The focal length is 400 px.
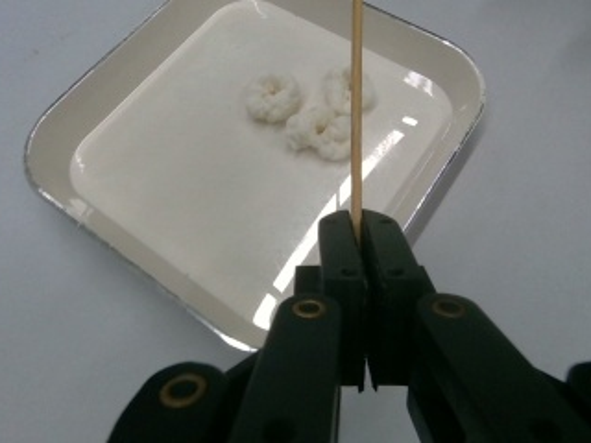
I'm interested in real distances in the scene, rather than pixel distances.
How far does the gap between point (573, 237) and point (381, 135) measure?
0.285ft

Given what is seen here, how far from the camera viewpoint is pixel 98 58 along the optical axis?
206 millimetres

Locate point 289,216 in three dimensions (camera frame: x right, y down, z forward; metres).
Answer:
(-0.002, -0.002, 0.163)

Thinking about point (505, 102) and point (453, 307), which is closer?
point (453, 307)

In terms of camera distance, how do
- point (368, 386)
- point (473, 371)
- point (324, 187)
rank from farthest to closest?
1. point (324, 187)
2. point (368, 386)
3. point (473, 371)

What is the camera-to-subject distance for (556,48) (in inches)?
7.34

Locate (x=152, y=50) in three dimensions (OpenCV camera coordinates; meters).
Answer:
(-0.068, -0.081, 0.193)

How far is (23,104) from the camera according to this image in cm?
19.9

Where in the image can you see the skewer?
(355, 111)

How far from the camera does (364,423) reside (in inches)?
5.31

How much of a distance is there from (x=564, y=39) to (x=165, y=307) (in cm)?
22.0

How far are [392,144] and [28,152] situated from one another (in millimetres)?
148

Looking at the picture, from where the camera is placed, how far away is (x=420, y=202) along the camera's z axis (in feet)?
0.46

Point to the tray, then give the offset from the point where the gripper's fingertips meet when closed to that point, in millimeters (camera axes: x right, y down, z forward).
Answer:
[183,202], offset (-61, -16, 57)

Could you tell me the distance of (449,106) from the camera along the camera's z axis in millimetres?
175

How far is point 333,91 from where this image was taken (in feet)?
0.57

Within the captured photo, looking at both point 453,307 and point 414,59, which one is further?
point 414,59

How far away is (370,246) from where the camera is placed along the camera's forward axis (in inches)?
3.51

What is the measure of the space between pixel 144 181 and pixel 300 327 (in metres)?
0.13
